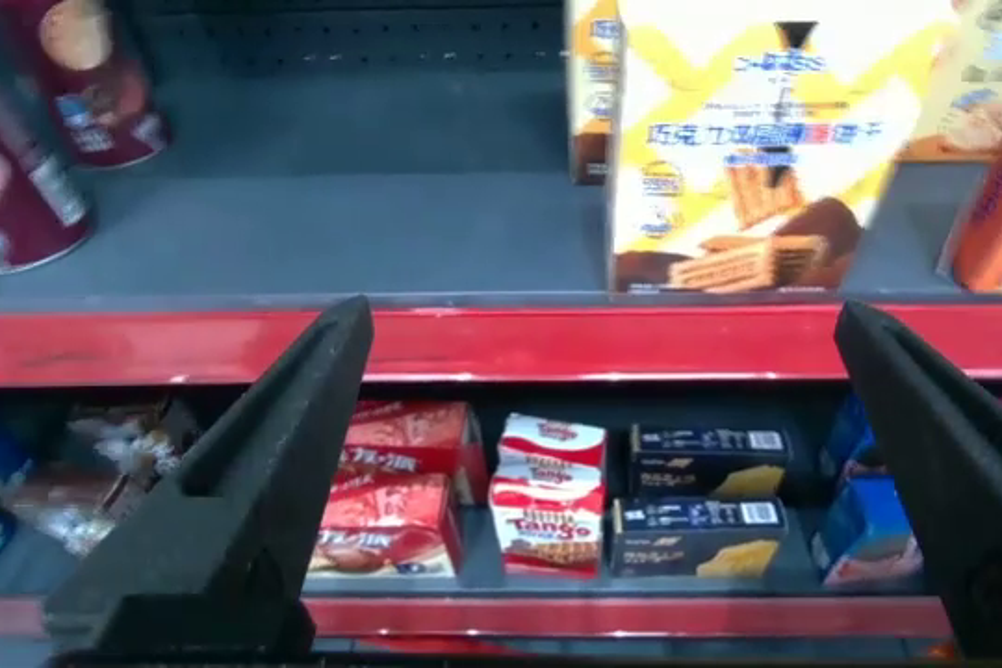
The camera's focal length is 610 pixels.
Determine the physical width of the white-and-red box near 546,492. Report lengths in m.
0.100 metres or so.
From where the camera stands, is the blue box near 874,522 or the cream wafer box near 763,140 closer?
Looks like the cream wafer box.
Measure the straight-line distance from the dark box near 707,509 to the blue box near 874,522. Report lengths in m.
approx 0.146 metres
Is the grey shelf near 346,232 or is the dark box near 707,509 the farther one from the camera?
It's the dark box.
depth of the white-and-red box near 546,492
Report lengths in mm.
Approximately 549 millimetres.
